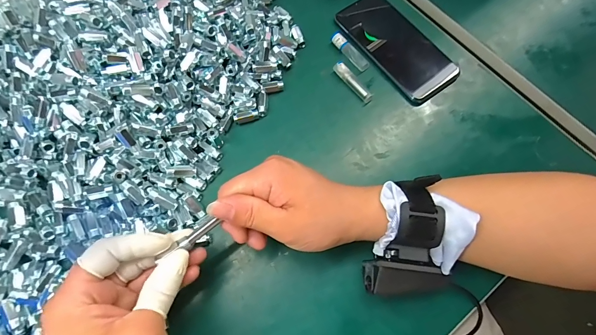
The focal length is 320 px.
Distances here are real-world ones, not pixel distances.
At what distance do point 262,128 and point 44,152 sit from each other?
0.22 metres

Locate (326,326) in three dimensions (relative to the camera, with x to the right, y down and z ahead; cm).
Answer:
(2.5, 14.1, 28.4)

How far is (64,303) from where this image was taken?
200 millimetres

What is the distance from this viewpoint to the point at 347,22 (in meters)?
0.40

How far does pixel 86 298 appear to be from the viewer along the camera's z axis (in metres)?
0.20

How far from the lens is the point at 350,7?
40.6 centimetres

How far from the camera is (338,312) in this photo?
11.29 inches

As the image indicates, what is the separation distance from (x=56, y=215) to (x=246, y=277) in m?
0.19

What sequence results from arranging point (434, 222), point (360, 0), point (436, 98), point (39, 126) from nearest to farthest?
point (434, 222) < point (39, 126) < point (436, 98) < point (360, 0)

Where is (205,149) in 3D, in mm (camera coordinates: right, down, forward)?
(-97, -19, 335)

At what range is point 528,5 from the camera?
1.396 ft

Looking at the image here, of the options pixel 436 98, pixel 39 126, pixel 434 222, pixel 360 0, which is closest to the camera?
pixel 434 222

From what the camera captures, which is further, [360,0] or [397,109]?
[360,0]

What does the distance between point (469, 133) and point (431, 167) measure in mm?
63

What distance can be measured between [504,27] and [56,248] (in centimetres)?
56.8

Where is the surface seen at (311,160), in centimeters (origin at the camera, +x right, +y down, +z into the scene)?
(1.5, -0.8, 33.7)

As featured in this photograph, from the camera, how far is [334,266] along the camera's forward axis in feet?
0.98

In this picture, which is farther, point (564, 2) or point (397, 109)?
point (564, 2)

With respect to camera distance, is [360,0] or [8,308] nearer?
[8,308]

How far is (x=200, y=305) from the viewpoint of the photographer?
30.0cm

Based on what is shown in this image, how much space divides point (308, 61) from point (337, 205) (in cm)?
20.9

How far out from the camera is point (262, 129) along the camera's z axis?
1.170 ft

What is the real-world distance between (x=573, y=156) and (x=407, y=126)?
6.91 inches
